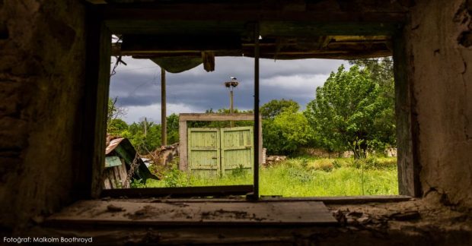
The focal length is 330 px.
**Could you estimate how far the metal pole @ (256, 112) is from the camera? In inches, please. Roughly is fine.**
59 inches

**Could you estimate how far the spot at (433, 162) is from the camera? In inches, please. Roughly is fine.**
55 inches

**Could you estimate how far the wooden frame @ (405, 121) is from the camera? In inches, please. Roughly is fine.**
60 inches

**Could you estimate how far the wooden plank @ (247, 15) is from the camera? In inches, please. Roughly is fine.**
59 inches

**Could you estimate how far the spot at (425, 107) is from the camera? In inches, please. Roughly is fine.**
56 inches

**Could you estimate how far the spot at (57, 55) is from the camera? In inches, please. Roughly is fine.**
52 inches

